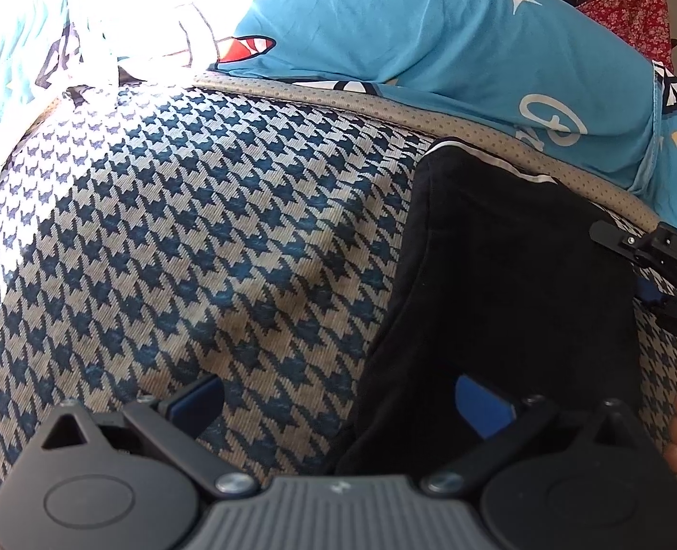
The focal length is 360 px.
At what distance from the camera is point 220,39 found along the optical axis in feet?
0.987

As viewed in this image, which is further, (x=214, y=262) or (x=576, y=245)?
(x=576, y=245)

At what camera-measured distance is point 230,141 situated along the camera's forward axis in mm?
245

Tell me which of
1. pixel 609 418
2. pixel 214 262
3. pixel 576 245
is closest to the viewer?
pixel 609 418

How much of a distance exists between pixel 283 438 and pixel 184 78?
1.109 ft

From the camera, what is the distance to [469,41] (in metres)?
0.260

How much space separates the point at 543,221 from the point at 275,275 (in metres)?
0.191

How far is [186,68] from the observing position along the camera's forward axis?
30.5 cm

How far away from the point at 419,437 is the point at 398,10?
13.31 inches

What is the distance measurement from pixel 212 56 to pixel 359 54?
15.5 cm

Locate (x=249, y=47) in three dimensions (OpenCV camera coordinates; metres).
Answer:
(-0.089, -0.231, 0.300)

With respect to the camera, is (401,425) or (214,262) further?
(214,262)

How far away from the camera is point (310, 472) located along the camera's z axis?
0.141m

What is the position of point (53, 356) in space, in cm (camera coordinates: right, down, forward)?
(-15.1, 4.1, 14.1)

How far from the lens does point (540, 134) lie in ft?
0.975

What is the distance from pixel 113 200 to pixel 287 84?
18.5cm

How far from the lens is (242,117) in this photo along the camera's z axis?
0.268m

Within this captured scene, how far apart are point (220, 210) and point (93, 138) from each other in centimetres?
15.4

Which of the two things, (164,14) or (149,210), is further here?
(164,14)

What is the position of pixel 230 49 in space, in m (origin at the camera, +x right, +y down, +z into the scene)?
(-0.112, -0.235, 0.305)

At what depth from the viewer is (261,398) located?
0.158 m

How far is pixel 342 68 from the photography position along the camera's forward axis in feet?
0.995

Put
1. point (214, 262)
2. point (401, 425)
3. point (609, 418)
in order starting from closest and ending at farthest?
point (609, 418)
point (401, 425)
point (214, 262)
